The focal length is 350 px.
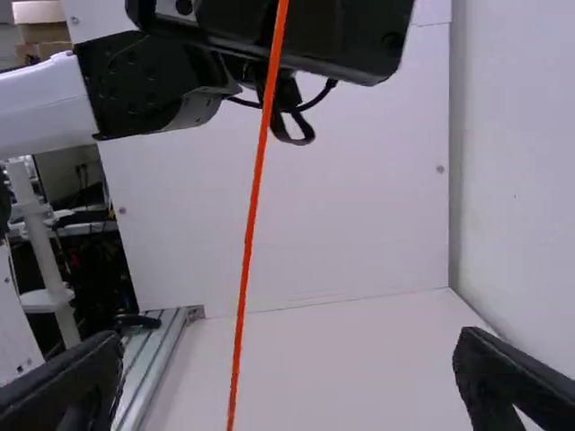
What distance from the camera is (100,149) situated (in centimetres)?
76.1

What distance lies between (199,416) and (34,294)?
2.650ft

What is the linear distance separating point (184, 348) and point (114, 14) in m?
0.703

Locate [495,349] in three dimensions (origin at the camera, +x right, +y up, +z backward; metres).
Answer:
(0.046, -0.029, -0.077)

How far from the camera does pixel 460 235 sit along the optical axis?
84.3 cm

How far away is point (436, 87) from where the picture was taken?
756 mm

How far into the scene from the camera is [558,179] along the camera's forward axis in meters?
0.532

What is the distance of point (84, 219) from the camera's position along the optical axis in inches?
65.36

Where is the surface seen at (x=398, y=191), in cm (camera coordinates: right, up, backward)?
(25.4, 6.5, -81.5)

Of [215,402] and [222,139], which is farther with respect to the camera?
[222,139]

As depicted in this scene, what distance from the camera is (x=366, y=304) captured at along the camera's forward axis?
855 mm

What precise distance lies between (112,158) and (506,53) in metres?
0.797

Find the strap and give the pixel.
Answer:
(252,216)

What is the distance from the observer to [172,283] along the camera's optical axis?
0.852 meters

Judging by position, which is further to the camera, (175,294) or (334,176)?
(175,294)

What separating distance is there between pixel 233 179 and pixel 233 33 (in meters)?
0.686

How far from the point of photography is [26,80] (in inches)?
8.81

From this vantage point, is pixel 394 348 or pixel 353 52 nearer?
pixel 353 52
